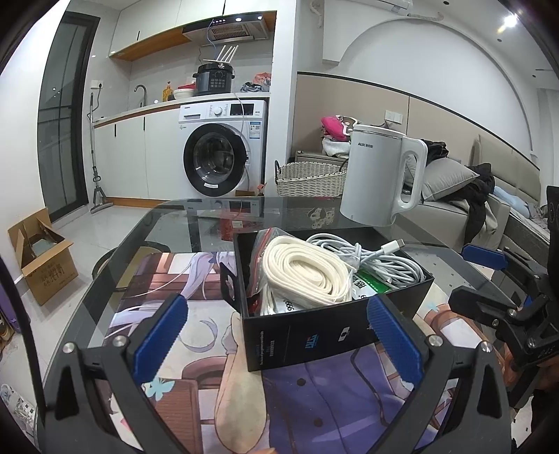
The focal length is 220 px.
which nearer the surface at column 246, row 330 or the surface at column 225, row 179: The surface at column 246, row 330
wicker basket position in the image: column 311, row 178
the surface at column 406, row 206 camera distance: 16 in
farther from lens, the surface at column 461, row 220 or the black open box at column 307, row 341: The surface at column 461, row 220
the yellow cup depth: No yellow cup visible
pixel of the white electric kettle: column 381, row 175
